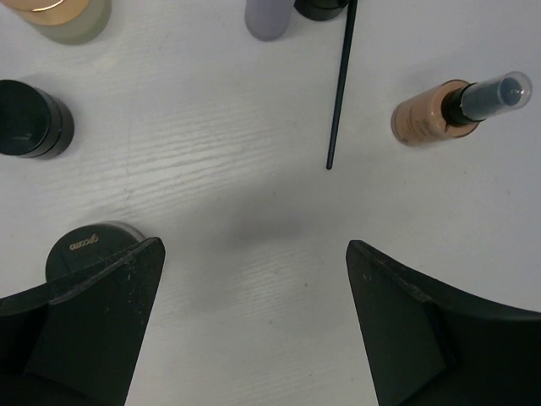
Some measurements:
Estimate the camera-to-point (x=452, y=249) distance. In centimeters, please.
26.4 cm or so.
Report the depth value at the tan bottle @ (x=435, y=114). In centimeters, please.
Somewhere near 20.2 cm.
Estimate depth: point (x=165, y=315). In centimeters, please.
The depth is 24.2 cm.
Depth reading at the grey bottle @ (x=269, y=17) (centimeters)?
The depth is 20.5 cm.
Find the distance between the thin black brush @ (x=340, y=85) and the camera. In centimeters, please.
I'd estimate 24.2 cm.
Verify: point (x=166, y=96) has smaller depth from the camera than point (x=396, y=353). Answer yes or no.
No.
